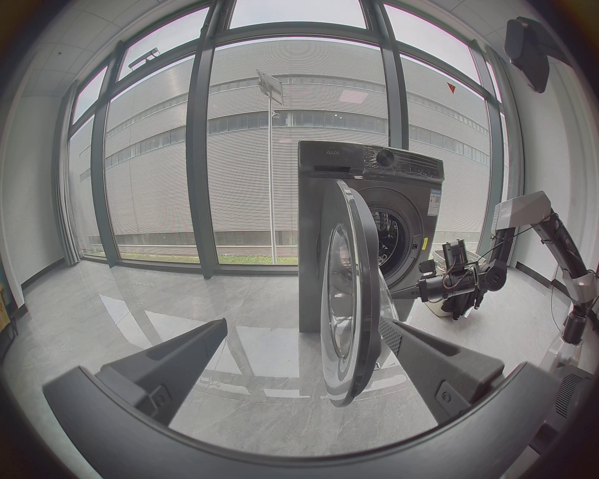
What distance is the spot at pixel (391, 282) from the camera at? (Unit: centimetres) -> Approx. 65.0 centimeters.
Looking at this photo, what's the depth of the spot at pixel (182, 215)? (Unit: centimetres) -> Approx. 119.3 centimeters.
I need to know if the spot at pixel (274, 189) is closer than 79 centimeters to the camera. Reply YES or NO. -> NO.
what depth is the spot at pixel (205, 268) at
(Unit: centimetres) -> Approx. 120.1 centimeters.
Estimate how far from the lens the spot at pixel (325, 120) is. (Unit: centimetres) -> Approx. 100.4 centimeters.
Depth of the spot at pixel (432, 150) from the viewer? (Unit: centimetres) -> Approx. 100.6 centimeters.
